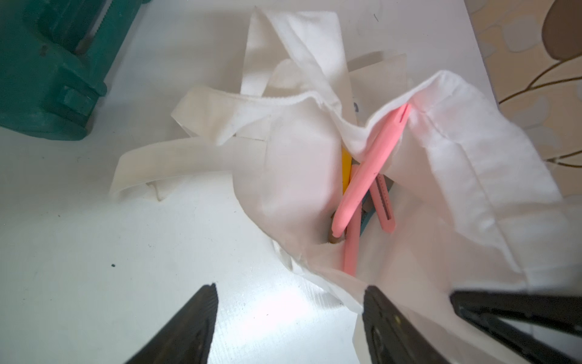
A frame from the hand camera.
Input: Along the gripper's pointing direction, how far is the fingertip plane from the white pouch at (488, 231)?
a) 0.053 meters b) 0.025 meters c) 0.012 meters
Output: b) 0.025 meters
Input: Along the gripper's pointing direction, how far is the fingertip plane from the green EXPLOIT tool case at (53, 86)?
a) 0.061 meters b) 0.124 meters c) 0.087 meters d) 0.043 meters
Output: b) 0.124 meters
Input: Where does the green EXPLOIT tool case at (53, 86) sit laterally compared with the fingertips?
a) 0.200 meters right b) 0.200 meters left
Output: b) 0.200 meters left
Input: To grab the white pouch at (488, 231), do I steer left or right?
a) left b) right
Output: b) right
